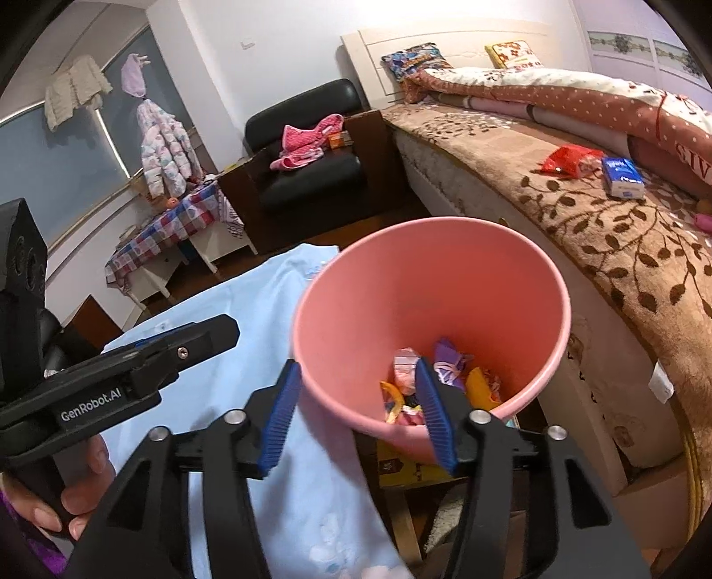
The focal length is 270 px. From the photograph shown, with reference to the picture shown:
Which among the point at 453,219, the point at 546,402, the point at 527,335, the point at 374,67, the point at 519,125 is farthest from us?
the point at 374,67

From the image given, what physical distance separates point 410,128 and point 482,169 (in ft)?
1.767

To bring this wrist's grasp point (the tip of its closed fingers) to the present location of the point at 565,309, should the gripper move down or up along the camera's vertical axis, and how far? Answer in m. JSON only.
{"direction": "up", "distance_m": 0.026}

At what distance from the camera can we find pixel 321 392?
166 millimetres

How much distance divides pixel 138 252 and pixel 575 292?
214.7cm

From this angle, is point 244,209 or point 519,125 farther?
point 244,209

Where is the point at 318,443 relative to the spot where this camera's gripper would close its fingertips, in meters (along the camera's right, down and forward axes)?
(-0.030, 0.075, 0.053)

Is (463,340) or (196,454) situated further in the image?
(463,340)

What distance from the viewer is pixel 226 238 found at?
151.5cm

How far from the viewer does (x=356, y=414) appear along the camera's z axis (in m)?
0.149

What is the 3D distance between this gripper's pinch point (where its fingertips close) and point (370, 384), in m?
0.208

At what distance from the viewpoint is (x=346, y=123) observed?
1102 mm

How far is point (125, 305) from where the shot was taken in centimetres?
163.2

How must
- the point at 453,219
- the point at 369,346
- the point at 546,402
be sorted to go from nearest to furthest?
the point at 453,219, the point at 369,346, the point at 546,402

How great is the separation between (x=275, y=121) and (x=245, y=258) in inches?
36.30

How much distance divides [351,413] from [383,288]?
18.1 cm

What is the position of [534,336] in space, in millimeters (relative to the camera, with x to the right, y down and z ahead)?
(160, 38, 210)

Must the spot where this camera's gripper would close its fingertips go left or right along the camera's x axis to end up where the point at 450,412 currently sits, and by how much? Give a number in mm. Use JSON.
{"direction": "right", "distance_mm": 29}

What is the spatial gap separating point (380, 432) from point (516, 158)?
473mm

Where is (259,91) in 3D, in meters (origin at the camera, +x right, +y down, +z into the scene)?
(-0.696, -1.441, 1.464)

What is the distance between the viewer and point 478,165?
17.52 inches

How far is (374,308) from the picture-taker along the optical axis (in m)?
0.316

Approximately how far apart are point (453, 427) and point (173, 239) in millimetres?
1828

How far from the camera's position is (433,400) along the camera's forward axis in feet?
0.296

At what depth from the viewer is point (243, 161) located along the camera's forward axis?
135.9 centimetres

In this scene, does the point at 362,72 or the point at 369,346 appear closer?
the point at 369,346

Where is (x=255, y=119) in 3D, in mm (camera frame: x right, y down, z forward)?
(-702, -1194, 1509)
